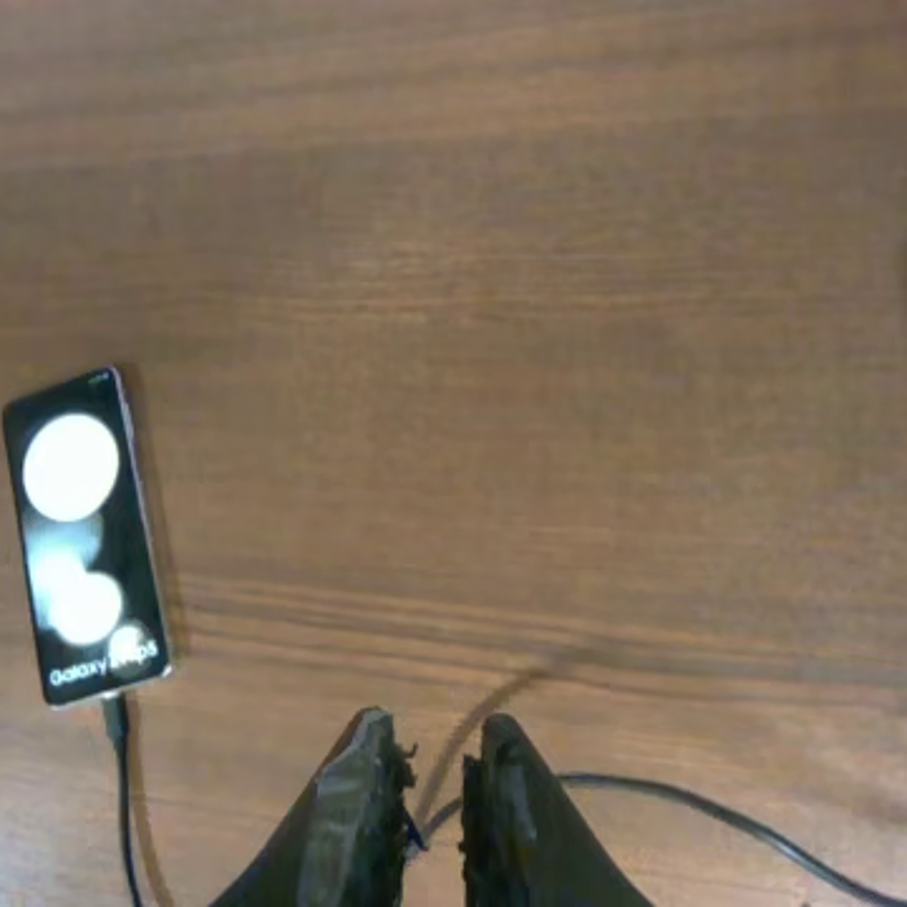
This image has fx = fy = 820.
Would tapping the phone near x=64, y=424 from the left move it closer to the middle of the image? yes
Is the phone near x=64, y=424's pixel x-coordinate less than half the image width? yes
